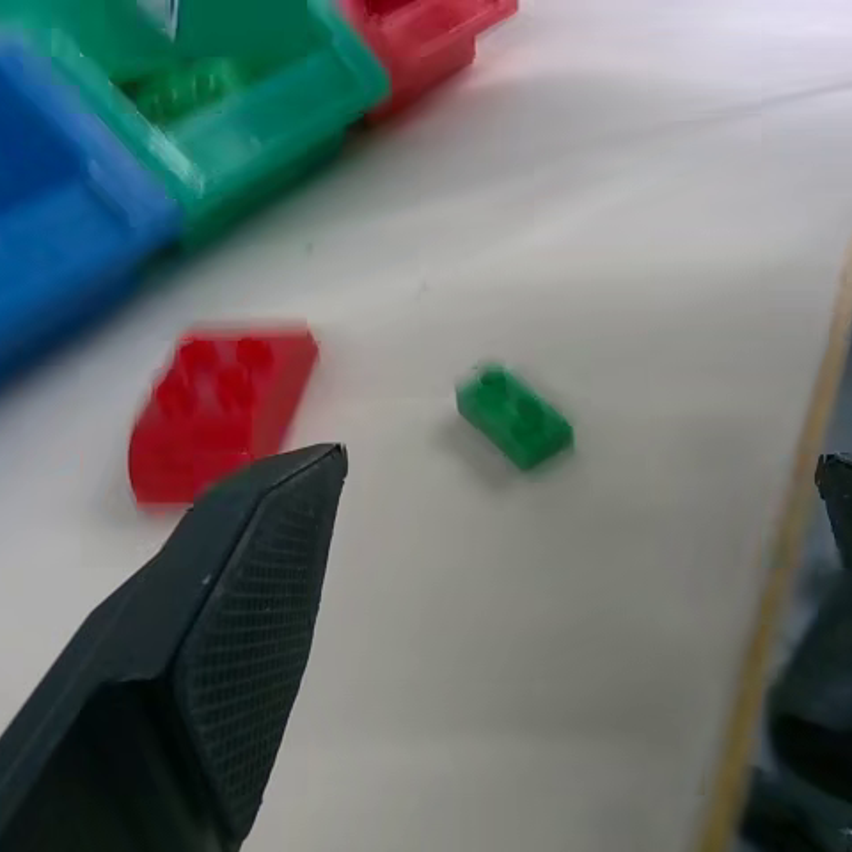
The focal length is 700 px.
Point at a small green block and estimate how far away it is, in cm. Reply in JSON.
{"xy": [496, 400], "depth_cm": 18.7}
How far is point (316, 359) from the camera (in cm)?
22.5
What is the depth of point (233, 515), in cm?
7.2
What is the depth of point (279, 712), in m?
0.075
